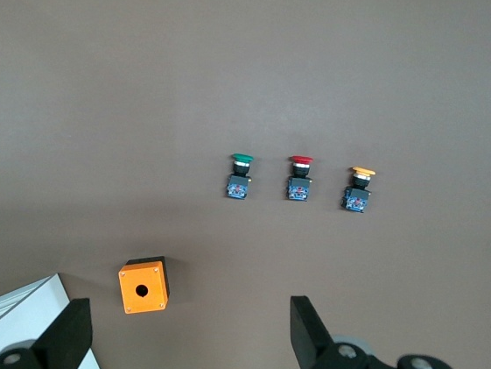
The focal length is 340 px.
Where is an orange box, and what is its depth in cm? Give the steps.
Position in the image: (143, 282)
Endpoints: (121, 288), (167, 282)
Span in the image = sqrt((167 - 121)^2 + (288 - 282)^2) = 46 px
Actual span ≈ 8.0 cm
Depth = focal length * actual span / span in the image = 340 * 8.0 / 46 = 59.1 cm
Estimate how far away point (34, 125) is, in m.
0.632
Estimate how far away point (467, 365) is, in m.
0.654
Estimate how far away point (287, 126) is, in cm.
62.2
